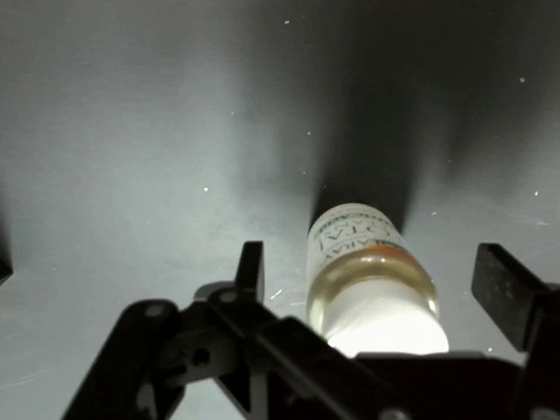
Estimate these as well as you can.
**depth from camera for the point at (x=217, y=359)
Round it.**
It's about 12 cm away.

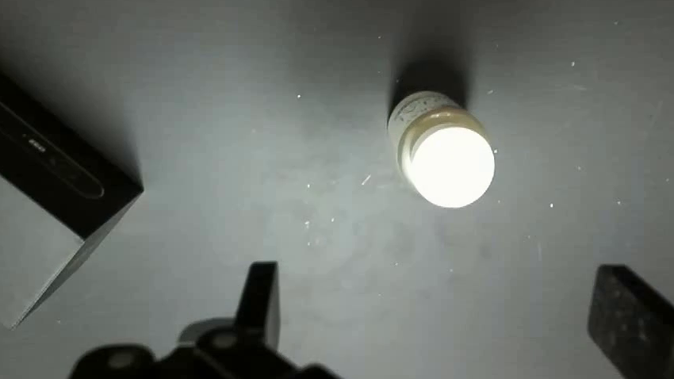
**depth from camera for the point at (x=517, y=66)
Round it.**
It's about 38 cm away.

